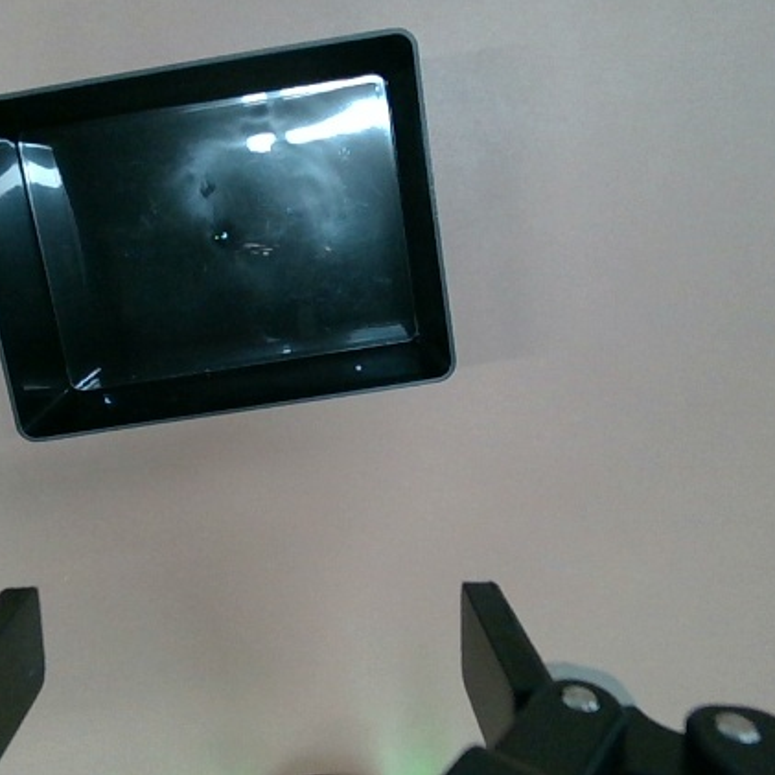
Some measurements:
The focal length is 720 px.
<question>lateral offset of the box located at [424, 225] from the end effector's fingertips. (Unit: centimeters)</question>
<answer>10.7cm to the right</answer>
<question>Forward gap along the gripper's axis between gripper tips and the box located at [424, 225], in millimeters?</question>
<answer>approx. 376mm</answer>
